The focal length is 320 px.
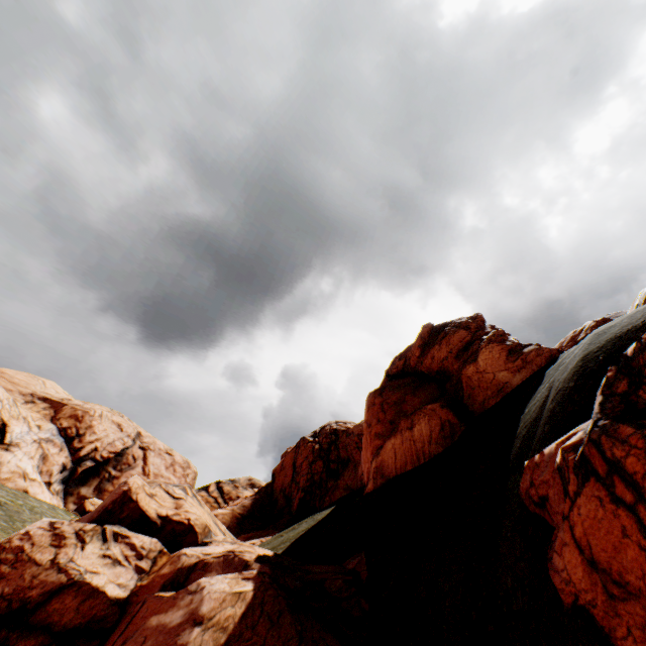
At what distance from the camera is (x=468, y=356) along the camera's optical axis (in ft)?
57.5

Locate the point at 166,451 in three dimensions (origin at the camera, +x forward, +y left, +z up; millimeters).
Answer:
(61000, 29642, -24305)

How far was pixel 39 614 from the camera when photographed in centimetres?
1013

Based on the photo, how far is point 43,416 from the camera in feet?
156

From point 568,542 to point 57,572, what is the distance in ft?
49.7

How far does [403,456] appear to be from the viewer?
57.4ft

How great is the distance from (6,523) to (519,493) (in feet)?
108

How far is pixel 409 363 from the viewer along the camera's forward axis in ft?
70.8

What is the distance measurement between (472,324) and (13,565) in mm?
22722

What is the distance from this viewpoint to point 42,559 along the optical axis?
11367mm

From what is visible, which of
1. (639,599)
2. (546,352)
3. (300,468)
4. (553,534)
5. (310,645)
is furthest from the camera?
(300,468)

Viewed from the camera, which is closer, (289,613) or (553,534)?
(553,534)

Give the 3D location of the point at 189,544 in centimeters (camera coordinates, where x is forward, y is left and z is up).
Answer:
(1591, 659, -1092)

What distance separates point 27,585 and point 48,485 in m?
43.6

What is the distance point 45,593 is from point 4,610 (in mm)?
1051

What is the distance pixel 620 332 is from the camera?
7449 millimetres

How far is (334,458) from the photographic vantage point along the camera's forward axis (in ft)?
118

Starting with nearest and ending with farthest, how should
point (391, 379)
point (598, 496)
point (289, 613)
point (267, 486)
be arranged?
point (598, 496) → point (289, 613) → point (391, 379) → point (267, 486)

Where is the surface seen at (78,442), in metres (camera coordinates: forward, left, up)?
(47.84, 36.26, -17.72)

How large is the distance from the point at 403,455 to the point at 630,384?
14.1m

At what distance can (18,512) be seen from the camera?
25.5m

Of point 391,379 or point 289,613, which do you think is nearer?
point 289,613

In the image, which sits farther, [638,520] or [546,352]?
[546,352]
